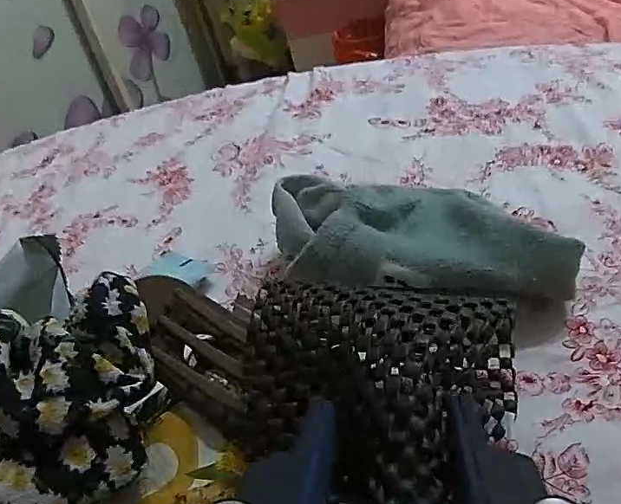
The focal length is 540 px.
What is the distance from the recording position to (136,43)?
1.67 metres

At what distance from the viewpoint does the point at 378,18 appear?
1.75 meters

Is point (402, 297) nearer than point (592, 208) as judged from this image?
Yes

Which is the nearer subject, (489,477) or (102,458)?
(489,477)

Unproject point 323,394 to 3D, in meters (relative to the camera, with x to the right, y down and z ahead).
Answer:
(0.003, 0.033, 0.123)

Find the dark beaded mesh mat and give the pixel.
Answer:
[387, 341]

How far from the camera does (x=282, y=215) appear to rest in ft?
0.66

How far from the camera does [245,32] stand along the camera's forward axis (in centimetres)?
203.1

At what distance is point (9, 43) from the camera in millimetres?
1138

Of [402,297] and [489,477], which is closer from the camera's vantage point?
[489,477]

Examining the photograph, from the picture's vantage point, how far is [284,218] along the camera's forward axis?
0.653ft

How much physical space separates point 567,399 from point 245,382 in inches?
3.60

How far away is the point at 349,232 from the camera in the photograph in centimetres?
17.9

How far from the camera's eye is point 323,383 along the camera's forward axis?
0.13 m

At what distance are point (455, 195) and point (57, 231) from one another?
0.23 m

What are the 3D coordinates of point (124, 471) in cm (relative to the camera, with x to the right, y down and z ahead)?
(-4.9, 5.4, 12.3)

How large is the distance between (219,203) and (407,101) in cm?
11.9

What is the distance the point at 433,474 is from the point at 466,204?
10.1cm
